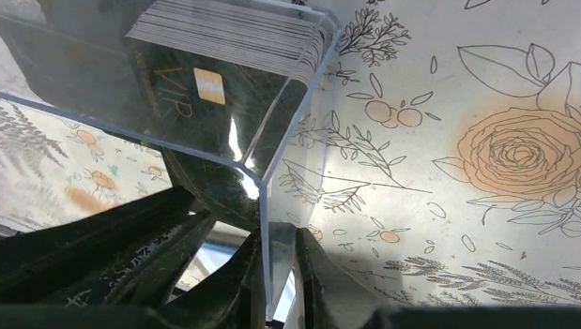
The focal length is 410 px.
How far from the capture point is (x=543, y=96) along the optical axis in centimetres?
11.4

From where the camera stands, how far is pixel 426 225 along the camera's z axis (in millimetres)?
176

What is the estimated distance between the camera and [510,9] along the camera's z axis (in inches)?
3.99

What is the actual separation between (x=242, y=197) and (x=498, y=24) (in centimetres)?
9.8

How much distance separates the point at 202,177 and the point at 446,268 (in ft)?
0.41

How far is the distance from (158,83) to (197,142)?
23 millimetres

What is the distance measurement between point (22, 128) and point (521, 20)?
0.877 ft

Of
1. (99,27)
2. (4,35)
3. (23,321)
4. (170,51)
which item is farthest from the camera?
(4,35)

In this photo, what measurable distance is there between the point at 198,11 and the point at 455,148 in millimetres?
94

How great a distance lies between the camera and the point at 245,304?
0.08 m

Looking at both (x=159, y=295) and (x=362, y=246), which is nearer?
(x=159, y=295)

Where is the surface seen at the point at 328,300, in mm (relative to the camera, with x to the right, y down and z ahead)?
(8, 27, 79)

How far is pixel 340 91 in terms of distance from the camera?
13.9cm

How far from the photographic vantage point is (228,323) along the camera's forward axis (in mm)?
62

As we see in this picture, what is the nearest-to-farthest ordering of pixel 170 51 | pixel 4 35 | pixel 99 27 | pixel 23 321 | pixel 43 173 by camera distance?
1. pixel 23 321
2. pixel 170 51
3. pixel 99 27
4. pixel 4 35
5. pixel 43 173

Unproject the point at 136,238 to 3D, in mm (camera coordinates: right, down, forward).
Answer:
(-49, 24, 127)

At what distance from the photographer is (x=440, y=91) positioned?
0.410 feet

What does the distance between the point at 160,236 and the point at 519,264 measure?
14.9 cm

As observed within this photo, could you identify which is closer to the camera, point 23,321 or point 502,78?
point 23,321

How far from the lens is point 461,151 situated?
139 millimetres

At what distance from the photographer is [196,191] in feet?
0.53

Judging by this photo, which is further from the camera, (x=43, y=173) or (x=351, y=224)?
(x=43, y=173)

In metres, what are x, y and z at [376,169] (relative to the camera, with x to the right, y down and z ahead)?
(0.034, 0.002, 0.161)
